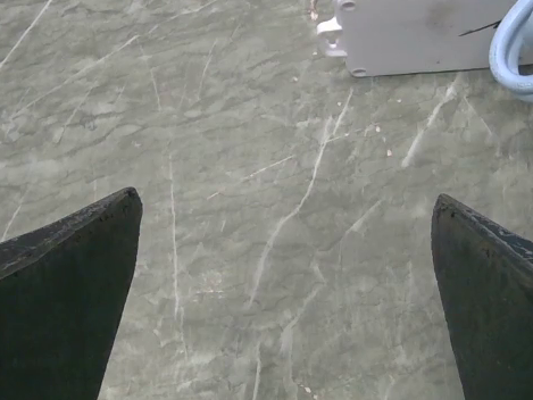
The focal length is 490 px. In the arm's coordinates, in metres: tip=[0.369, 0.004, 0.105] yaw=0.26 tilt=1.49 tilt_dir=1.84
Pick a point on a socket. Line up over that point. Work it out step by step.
Socket: at (427, 5)
Spot straight below the gripper: (316, 296)
Gap right in the image ≈ 0.059 m
Gap up in the image ≈ 0.109 m
Image right, in the arm's axes = (cos(yaw), sin(yaw)) = (cos(0.26), sin(0.26)) = (0.966, 0.257)
Image up, in the arm's axes = (-sin(yaw), cos(yaw)) = (-0.257, 0.966)
Move = gap right × image right + gap up × image up = 0.059 × (0.966, 0.257) + 0.109 × (-0.257, 0.966) = (0.029, 0.120) m
Goal = tip + move = (0.369, 0.004) + (0.029, 0.120) = (0.398, 0.124) m
Distance to move = √(0.029² + 0.120²) = 0.123 m
Lined up to begin with (within 0.02 m)? 0.123 ≥ 0.02, so no
